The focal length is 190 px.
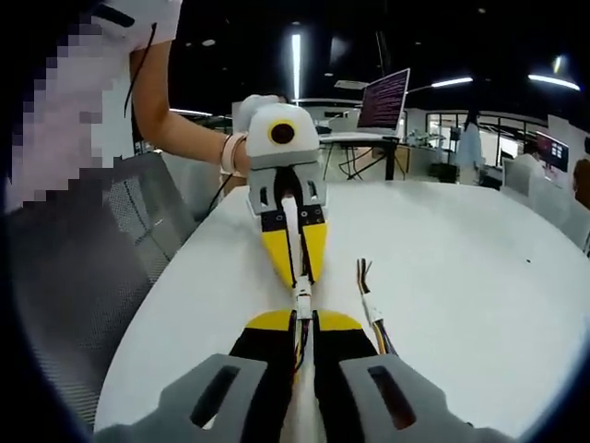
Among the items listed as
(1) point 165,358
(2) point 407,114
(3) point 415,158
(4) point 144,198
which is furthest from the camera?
(2) point 407,114

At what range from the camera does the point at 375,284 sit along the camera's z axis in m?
0.192

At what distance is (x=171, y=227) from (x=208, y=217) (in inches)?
3.87

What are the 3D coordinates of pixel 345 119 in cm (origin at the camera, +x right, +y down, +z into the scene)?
(128.7, -310.8, 502.9)

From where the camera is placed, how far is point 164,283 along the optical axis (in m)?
0.192

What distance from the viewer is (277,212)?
179 mm

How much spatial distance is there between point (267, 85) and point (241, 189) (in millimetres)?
5069

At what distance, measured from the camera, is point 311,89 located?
179.33 inches

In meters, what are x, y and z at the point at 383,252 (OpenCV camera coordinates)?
(0.111, 0.036, 0.246)

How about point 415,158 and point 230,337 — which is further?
point 415,158

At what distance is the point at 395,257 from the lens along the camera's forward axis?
0.233 metres

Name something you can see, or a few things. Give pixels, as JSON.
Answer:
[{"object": "spare cable", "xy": [371, 299]}]

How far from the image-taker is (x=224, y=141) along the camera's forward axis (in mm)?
263

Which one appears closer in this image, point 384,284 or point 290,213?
point 384,284

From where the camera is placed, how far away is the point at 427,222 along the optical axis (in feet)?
1.048

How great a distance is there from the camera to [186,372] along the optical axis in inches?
3.96

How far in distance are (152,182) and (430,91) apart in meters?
6.175
